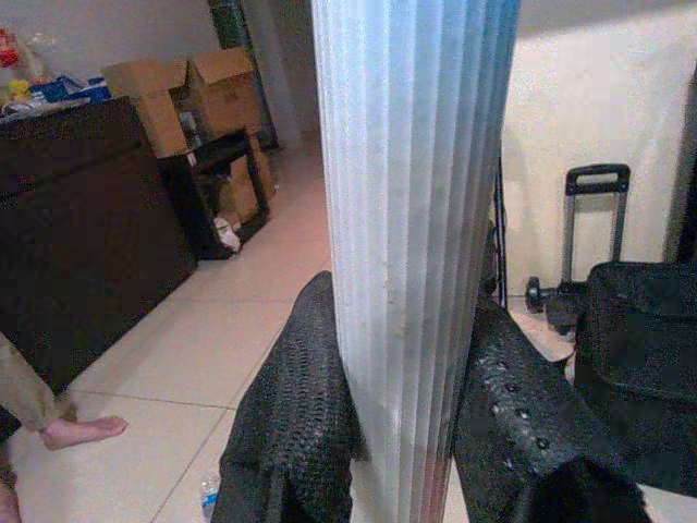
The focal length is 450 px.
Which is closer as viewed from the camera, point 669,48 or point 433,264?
point 433,264

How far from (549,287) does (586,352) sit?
434mm

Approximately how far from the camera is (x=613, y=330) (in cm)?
87.5

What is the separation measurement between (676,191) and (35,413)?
66.56 inches

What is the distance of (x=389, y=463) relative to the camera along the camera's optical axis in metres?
0.08

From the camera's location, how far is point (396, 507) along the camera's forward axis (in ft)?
0.27

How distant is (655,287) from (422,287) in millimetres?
1098

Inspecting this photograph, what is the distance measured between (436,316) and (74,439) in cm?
139.4

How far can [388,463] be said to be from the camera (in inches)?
3.00

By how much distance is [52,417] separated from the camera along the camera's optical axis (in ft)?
3.78

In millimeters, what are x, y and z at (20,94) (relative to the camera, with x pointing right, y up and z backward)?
(-1178, 586, -1562)

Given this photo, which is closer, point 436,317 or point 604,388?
point 436,317

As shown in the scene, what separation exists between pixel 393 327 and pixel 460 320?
0.40 inches

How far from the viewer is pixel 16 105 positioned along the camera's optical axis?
143.5cm

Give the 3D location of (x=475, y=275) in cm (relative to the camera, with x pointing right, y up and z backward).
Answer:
(1.8, -0.2, -6.4)

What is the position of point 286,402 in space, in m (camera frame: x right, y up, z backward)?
(-0.011, -0.025, -0.076)

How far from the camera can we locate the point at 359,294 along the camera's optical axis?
0.204ft

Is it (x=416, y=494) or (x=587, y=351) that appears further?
(x=587, y=351)

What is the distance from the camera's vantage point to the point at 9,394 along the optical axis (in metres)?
1.09

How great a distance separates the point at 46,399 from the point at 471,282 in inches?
55.15

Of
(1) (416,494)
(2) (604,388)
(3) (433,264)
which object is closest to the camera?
(3) (433,264)

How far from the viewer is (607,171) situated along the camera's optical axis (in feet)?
3.47

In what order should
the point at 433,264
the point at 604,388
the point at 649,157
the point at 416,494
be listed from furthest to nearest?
the point at 649,157, the point at 604,388, the point at 416,494, the point at 433,264
